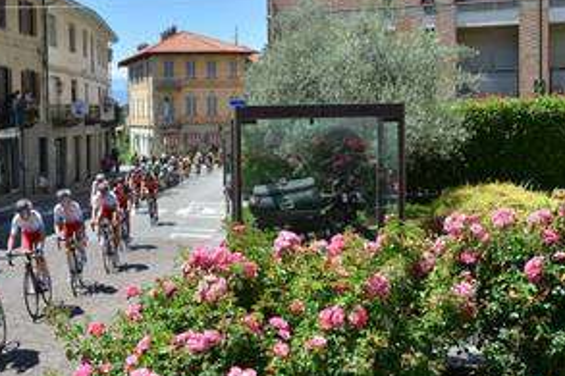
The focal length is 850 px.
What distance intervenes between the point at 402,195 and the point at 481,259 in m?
6.58

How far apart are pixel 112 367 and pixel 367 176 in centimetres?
1013

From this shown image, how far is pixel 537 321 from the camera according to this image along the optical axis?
233 inches

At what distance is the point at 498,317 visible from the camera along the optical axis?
6048mm

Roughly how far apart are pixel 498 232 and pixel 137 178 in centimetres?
2079

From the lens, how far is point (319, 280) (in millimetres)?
5977

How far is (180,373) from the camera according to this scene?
16.4ft

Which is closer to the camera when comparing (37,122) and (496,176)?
(496,176)

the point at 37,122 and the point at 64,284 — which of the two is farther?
the point at 37,122

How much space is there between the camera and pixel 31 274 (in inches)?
444

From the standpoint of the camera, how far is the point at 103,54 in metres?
55.1

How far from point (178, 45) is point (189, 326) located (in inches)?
2897

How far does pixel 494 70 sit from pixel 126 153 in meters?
49.7

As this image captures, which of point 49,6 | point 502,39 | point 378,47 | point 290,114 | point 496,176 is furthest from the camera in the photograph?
point 49,6

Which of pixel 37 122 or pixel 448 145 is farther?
pixel 37 122

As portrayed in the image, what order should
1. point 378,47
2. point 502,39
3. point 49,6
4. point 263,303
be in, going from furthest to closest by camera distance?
point 49,6, point 502,39, point 378,47, point 263,303

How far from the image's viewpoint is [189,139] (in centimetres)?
7763

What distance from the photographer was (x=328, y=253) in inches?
258

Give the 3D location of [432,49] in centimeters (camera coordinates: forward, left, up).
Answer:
(2119, -360, 338)

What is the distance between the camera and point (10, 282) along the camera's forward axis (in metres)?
14.3

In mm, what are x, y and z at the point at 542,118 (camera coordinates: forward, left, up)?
(23924, -6909, 1888)

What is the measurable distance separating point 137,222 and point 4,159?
12050 millimetres

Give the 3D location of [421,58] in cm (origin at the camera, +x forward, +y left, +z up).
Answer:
(2048, -322, 304)
